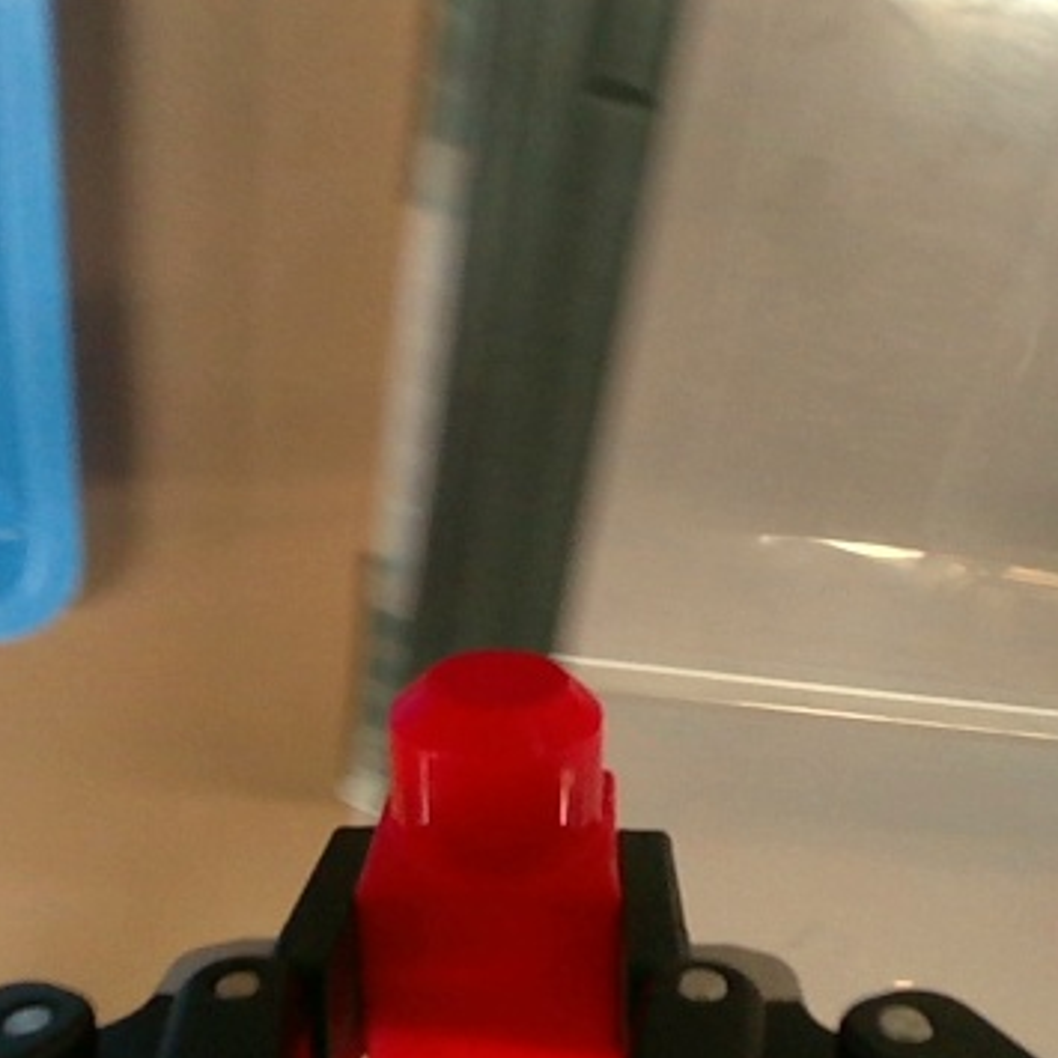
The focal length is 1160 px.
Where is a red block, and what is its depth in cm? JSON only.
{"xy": [484, 931], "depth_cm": 12.7}
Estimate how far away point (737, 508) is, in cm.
39.4
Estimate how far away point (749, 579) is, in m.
0.406
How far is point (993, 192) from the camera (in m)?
0.349
